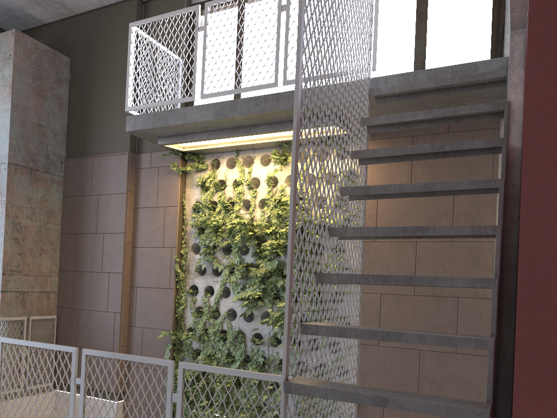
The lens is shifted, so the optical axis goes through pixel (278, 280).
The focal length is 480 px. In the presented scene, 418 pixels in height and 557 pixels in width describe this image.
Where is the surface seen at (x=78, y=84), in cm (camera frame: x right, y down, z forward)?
(-271, -266, 646)

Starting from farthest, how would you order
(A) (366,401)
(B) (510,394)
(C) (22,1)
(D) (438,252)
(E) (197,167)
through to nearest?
(C) (22,1) → (E) (197,167) → (D) (438,252) → (B) (510,394) → (A) (366,401)

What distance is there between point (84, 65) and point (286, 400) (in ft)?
19.4

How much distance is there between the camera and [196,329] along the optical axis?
5608mm

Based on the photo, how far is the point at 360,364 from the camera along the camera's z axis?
4.66 m

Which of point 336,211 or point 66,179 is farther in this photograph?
point 66,179

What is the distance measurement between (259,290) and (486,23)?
3480mm

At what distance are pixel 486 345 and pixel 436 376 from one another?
223cm

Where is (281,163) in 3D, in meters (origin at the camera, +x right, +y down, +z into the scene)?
(0.03, -1.32, 5.35)

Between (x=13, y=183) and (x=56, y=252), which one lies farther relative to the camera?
(x=56, y=252)

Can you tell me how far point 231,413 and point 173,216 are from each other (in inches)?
96.2

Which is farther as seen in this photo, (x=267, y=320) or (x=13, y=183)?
(x=13, y=183)

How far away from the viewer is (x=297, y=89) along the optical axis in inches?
99.6

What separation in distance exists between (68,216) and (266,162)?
288 cm

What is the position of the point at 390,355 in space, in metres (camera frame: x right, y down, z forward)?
(1.07, 0.71, 4.53)

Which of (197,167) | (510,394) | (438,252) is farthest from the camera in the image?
(197,167)

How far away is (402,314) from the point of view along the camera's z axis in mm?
4496

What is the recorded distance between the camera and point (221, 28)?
577cm

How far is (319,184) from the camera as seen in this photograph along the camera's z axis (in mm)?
2857

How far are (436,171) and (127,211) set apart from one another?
3729 mm

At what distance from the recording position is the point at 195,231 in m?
5.82

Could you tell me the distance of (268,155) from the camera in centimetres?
547

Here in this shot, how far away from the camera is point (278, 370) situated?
526 centimetres
